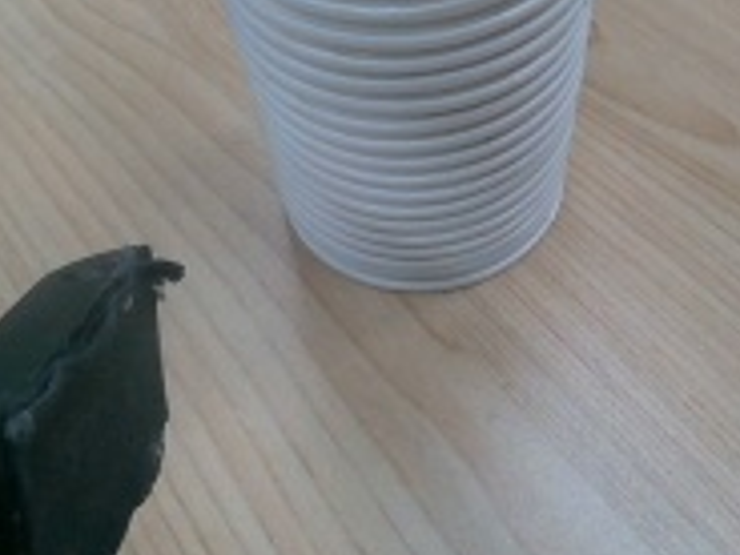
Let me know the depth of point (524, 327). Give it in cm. That's 20.3 centimetres.
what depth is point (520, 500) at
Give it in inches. Close to 7.2 inches.
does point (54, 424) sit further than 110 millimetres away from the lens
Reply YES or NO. NO
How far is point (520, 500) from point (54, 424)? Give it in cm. Roughly 13.1 centimetres.
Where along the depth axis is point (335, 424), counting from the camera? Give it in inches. I'd estimate 7.7 inches.
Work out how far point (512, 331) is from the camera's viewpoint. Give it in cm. About 20.3 centimetres from the camera.
